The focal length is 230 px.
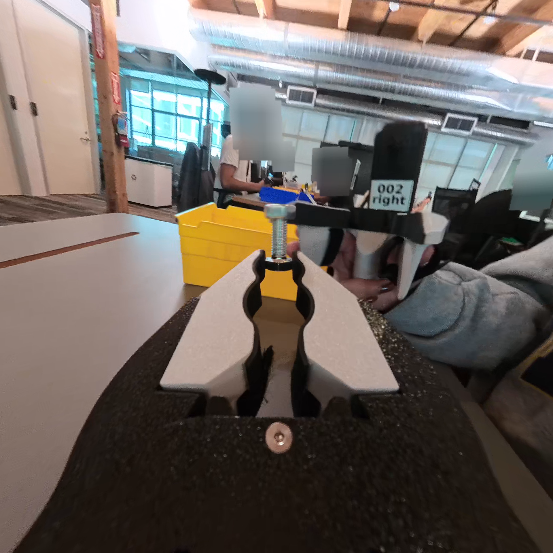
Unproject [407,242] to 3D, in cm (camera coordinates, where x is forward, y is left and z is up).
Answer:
(15.8, -8.9, 2.3)

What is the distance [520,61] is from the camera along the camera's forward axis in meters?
3.299

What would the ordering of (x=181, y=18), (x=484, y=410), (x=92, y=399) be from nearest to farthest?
(x=92, y=399), (x=484, y=410), (x=181, y=18)

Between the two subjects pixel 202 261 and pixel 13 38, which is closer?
pixel 202 261

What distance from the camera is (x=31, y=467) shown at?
0.415ft

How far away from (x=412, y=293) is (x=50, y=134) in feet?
16.688

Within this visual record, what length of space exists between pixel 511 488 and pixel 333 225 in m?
0.228

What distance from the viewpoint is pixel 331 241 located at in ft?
0.679

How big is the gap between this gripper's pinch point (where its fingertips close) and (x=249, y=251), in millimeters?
178

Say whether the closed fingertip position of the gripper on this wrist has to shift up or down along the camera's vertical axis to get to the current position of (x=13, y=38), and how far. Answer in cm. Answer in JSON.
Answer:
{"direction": "up", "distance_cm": 282.2}

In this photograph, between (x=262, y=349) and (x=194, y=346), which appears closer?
(x=194, y=346)

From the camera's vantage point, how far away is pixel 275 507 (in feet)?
0.133

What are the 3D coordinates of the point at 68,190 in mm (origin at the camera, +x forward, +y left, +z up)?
(3797, 3396, 1412)

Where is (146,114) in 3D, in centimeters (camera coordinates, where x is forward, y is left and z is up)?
(492.0, 275.2, 344.2)

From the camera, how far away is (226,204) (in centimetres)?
192.7

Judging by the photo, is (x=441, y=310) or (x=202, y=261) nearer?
(x=441, y=310)

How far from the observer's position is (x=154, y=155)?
4788mm

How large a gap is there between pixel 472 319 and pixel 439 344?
4.4 cm

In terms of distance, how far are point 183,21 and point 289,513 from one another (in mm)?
5634

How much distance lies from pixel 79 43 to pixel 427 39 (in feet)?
17.090

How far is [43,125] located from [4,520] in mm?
4987

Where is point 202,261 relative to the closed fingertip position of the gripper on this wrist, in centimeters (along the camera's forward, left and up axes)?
(18.3, 10.8, 0.7)

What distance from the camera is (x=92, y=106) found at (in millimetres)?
3881

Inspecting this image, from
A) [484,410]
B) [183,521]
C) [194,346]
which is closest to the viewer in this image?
[183,521]

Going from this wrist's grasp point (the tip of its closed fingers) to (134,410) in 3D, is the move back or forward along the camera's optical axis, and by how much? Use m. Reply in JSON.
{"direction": "back", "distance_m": 0.095}

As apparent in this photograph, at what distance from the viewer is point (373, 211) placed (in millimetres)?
210

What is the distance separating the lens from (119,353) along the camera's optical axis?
20.9 centimetres
